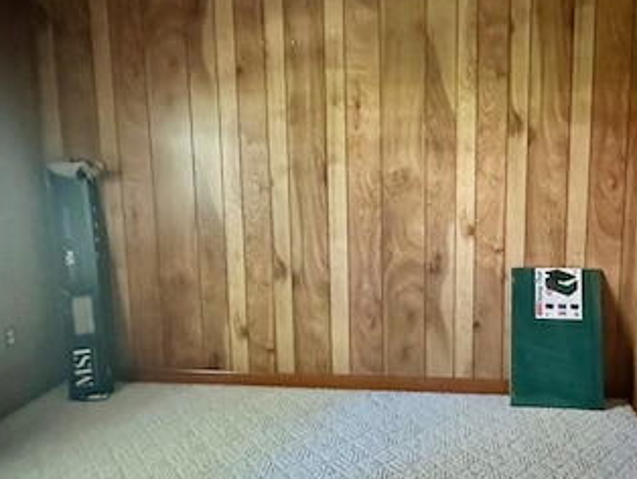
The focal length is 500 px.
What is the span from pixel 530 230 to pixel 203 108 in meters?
1.81

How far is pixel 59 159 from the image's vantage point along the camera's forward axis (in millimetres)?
2965

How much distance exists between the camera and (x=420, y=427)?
2340 millimetres

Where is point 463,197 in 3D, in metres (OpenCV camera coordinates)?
(0.76, -0.22, 2.47)

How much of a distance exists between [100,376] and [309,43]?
2054mm

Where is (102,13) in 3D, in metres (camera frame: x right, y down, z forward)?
(-1.07, -1.18, 2.77)

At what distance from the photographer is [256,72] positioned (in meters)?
2.63

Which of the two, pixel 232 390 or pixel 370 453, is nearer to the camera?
pixel 370 453

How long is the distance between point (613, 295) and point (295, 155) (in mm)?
1801

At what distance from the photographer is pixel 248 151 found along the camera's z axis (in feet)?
8.92

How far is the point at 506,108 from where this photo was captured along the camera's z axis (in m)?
2.34

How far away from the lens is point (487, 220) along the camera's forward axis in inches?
97.0

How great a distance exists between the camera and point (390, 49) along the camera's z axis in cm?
243

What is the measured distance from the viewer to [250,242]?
2.81m

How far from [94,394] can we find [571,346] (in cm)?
250

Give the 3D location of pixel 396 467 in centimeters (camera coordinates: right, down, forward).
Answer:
(34, 93, 206)

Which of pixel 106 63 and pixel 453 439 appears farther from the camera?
pixel 106 63

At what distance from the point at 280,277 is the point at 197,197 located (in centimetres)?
61

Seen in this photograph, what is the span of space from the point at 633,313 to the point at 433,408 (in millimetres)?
1128

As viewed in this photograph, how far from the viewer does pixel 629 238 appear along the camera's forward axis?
90.0 inches

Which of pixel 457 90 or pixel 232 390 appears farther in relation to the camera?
pixel 232 390
